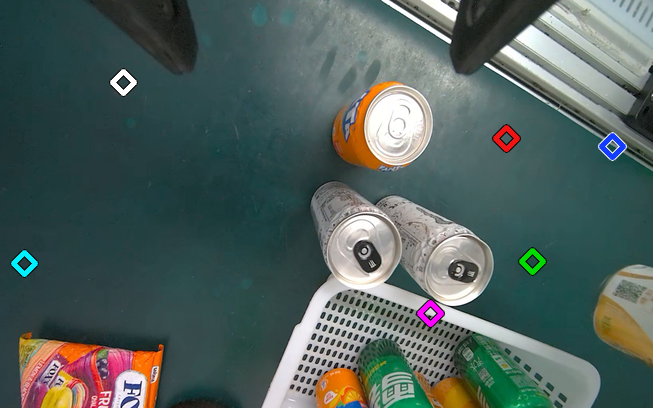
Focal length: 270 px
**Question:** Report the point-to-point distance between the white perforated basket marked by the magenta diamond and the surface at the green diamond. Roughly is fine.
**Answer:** 24 centimetres

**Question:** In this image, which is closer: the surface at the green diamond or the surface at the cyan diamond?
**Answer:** the surface at the cyan diamond

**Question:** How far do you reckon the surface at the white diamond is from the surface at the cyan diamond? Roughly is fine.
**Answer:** 23 centimetres

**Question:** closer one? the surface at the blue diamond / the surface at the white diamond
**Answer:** the surface at the white diamond

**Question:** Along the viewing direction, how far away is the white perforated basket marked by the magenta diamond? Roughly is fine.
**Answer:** 25 centimetres

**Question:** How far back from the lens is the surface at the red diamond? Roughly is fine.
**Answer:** 34 centimetres

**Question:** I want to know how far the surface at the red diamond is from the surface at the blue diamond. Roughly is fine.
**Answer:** 15 centimetres

